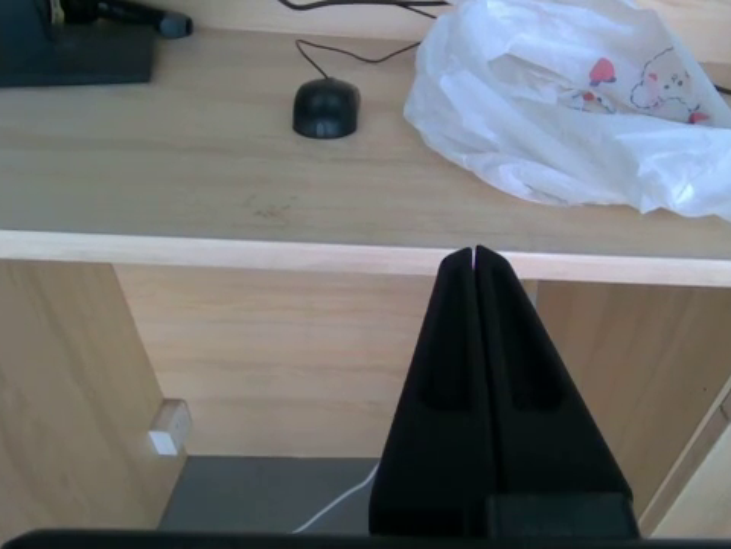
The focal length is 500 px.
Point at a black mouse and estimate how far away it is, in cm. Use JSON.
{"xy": [328, 98], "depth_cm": 38.4}
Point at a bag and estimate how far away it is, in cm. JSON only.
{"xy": [606, 75], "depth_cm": 47.5}
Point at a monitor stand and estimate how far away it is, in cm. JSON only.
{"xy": [17, 52], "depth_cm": 46.2}
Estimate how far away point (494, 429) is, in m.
0.069
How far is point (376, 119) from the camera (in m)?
0.418
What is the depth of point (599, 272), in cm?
26.8
